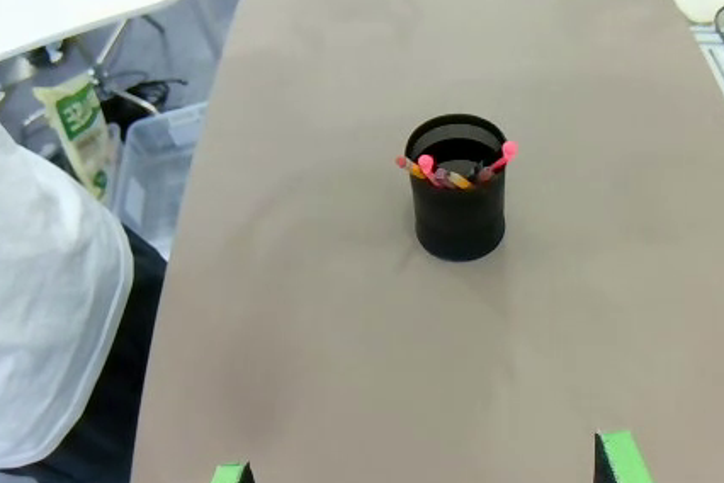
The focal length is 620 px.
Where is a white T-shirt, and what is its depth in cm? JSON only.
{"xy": [2, 269], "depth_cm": 49.8}
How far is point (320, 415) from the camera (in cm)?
48.1
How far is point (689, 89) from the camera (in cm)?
62.8
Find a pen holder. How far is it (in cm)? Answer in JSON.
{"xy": [459, 221], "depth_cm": 49.1}
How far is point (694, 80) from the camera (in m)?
0.64
